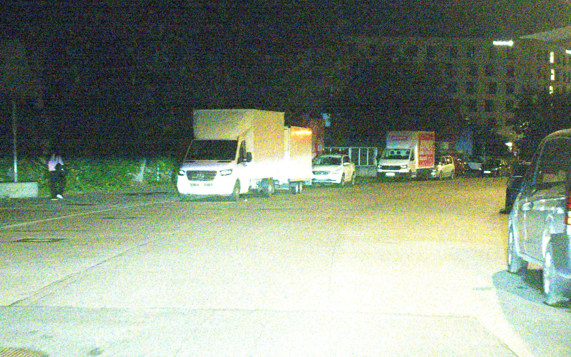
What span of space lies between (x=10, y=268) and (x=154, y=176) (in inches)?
1221

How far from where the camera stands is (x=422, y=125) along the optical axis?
7965 cm

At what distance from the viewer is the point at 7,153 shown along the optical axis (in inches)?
1540

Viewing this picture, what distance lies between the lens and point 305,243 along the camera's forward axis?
2136cm

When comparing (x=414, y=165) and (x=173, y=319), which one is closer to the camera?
(x=173, y=319)

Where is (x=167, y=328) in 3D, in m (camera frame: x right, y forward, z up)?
(-1.08, 10.47, -1.35)

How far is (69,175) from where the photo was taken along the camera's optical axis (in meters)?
36.5

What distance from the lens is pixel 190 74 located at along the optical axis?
143 ft

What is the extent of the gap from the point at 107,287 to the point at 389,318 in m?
3.92

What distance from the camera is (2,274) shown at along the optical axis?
15.4 meters

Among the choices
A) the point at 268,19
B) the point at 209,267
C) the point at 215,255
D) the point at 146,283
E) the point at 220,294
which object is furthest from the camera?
the point at 268,19

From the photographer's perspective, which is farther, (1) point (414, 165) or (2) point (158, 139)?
(1) point (414, 165)

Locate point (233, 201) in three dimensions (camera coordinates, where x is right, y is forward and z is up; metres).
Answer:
(-1.73, 38.15, -0.75)

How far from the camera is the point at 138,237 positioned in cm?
2264

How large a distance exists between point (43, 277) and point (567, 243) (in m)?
6.82

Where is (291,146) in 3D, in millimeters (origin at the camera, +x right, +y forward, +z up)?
(226, 43854, 1232)

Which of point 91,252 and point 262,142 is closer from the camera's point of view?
point 91,252

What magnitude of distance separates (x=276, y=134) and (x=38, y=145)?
28.2 feet

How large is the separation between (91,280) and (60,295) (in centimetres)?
163

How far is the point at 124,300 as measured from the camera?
1263cm

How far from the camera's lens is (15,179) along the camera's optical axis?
38.8 metres

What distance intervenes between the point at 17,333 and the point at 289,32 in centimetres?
4556

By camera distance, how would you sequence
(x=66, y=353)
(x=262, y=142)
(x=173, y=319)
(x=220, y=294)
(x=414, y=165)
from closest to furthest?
1. (x=66, y=353)
2. (x=173, y=319)
3. (x=220, y=294)
4. (x=262, y=142)
5. (x=414, y=165)
